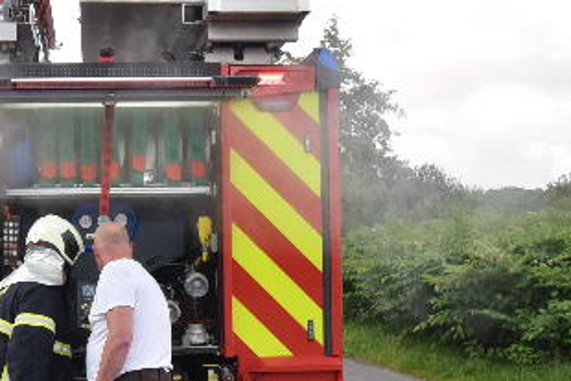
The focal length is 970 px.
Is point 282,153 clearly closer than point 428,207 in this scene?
Yes

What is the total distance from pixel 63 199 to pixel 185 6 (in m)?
2.10

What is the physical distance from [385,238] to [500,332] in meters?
5.28

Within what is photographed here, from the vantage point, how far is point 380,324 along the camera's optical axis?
55.9 ft

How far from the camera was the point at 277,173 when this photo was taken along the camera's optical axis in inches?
202

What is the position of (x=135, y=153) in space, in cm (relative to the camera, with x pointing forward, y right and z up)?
(554, -86, 21)

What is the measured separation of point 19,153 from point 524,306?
27.4 feet

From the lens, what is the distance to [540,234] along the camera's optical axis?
1256cm

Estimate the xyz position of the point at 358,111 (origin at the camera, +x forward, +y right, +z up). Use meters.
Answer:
(46.26, 3.27, 3.64)

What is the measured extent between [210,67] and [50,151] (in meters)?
1.04

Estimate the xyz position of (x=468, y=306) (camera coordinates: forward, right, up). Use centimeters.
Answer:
(1284, 231, -149)

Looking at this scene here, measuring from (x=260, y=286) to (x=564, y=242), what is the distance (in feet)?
26.0

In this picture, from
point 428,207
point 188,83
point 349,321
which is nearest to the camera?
point 188,83

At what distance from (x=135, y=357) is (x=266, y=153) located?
4.45ft

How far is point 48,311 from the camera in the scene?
4387mm

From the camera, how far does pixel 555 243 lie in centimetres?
1240

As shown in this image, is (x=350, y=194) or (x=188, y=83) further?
(x=350, y=194)

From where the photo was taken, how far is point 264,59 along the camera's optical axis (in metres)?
6.31

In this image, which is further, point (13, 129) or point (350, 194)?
point (350, 194)

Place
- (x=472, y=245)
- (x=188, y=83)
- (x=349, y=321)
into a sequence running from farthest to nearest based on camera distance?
(x=349, y=321)
(x=472, y=245)
(x=188, y=83)

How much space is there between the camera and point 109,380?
13.9 ft

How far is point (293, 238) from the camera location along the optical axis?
5.13 meters

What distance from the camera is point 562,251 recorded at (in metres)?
12.1
